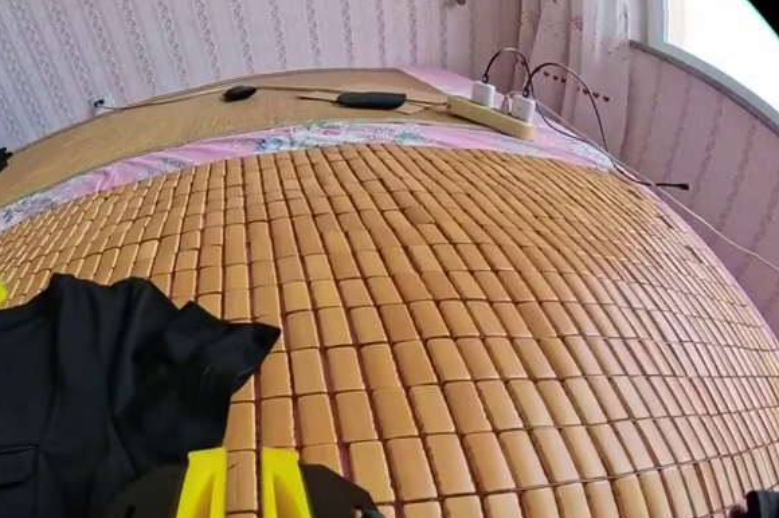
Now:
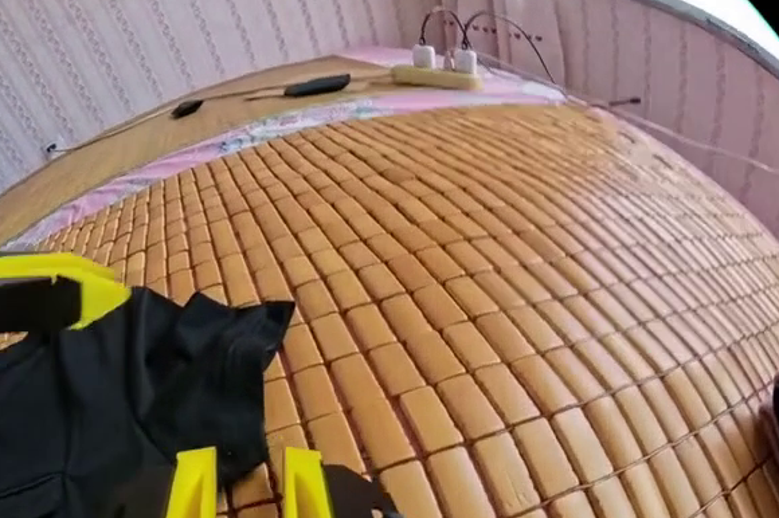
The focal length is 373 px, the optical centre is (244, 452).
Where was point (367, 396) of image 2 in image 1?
[321, 438]
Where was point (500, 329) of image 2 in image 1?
[464, 398]
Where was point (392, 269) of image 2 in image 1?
[382, 314]
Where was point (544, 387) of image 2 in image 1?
[489, 465]
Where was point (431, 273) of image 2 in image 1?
[417, 327]
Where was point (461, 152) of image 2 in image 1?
[488, 203]
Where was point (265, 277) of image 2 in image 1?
[262, 295]
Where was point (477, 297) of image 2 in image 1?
[453, 361]
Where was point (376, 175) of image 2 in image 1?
[397, 210]
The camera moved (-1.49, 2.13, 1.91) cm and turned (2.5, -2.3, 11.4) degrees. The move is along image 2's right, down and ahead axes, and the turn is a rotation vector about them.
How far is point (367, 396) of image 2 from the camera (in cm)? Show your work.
Match in image 1: (321, 438)
Lens distortion: small
With the camera's turn undone = (321, 438) rotated by (-2.5, 2.3, -11.4) degrees = (334, 438)
Disparity in y = 438 − 396 = 42 px
Pixels from centre = 438 − 452 = -14 px
Depth = (focal length × move down − pixels from centre × move ahead) ÷ disparity = (373 × 2.13 − (-14) × 1.91) ÷ 42 = (794.49 − (-26.74)) ÷ 42 = 821.23 ÷ 42 = 19.6 cm
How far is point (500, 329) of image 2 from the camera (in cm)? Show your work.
Match in image 1: (464, 398)
Lens distortion: too large to triangulate
Depth by eye ≈ 18.3 cm
